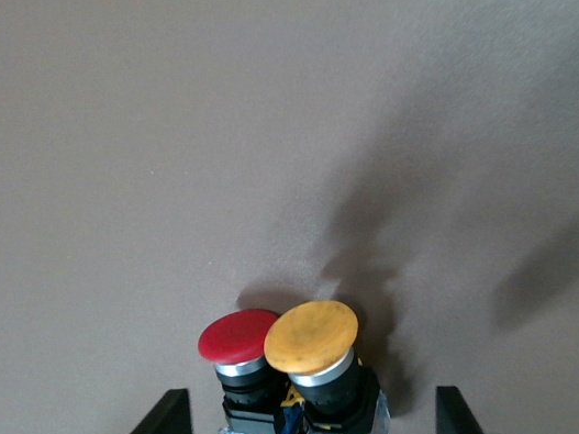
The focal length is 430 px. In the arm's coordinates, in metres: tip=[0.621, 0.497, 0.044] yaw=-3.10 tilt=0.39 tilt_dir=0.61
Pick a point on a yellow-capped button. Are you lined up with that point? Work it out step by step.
Yellow-capped button: at (313, 333)
Going straight down, the gripper lands at: (317, 389)
Offset right in the image ≈ -0.004 m
Offset up in the image ≈ 0.019 m
Image right, in the arm's axes = (cos(yaw), sin(yaw)) = (cos(-3.10), sin(-3.10)) = (-0.999, -0.042)
Image up, in the arm's axes = (-sin(yaw), cos(yaw)) = (0.042, -0.999)
Move = offset right * image right + offset up * image up = -0.004 * (-0.999, -0.042) + 0.019 * (0.042, -0.999) = (0.005, -0.019) m
Goal = tip + move = (0.621, 0.497) + (0.005, -0.019) = (0.626, 0.478) m
Length of the move = sqrt(0.005^2 + (-0.019)^2) = 0.01965 m
Lined up (within 0.02 m)? 0.01965 < 0.02, so yes
